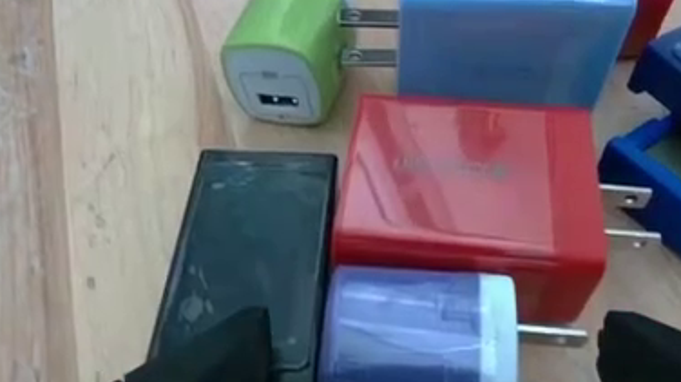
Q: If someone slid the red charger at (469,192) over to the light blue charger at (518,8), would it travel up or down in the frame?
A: up
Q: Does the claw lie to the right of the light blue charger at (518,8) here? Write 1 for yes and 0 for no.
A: 0
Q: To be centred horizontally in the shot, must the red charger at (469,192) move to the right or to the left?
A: left
